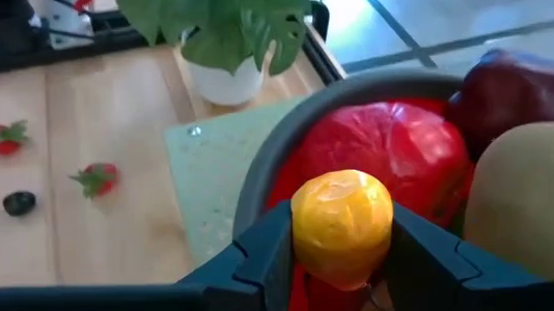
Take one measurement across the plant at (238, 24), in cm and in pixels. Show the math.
Physical size: about 15.3 cm
Opposite edges: (132, 24), (304, 24)
Apparent size = 304 - 132 = 172 px
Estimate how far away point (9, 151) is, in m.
0.372
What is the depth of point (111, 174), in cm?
35.4
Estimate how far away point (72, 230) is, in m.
0.334
